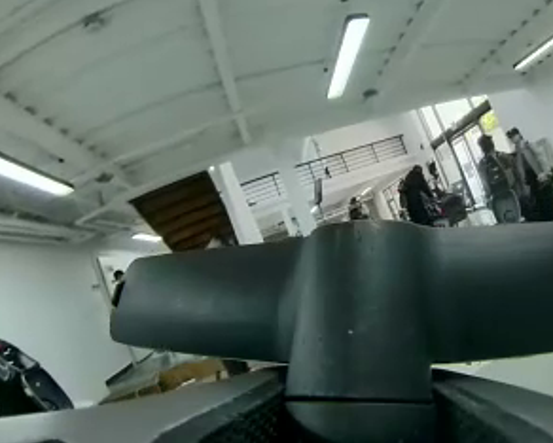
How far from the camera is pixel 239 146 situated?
12.785 ft

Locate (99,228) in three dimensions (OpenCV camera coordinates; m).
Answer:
(-2.939, 0.095, 4.673)

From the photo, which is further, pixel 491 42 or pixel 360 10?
pixel 491 42

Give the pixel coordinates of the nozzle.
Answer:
(402, 286)

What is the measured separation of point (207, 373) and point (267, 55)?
373.4 centimetres

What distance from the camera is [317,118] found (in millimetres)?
3881

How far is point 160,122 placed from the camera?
3.023 m

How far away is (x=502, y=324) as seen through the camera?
0.239ft

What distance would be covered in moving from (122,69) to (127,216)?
3317 mm

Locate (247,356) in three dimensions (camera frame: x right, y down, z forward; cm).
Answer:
(-1.3, 5.3, 10.9)

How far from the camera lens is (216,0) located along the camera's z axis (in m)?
1.623

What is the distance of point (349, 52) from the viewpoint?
2222 millimetres

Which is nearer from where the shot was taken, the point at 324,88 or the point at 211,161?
the point at 324,88

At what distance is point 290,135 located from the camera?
3881 mm

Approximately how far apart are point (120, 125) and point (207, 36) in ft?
4.375

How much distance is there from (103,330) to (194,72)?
419.4cm

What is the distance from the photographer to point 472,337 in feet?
0.253

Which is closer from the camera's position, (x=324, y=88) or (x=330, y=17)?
(x=330, y=17)
